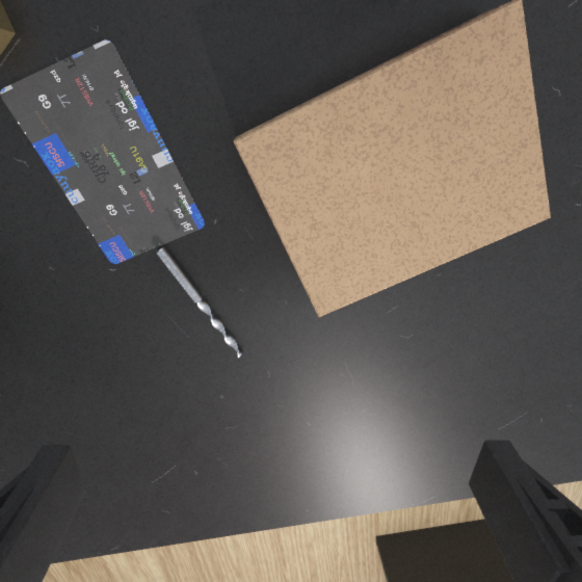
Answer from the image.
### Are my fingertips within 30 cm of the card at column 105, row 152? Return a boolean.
True

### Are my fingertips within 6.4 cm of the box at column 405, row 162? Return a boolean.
False

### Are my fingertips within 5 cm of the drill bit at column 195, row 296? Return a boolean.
False

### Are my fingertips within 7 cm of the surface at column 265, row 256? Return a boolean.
False

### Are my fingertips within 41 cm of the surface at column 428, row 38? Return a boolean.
True

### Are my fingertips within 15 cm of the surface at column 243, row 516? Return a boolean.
False

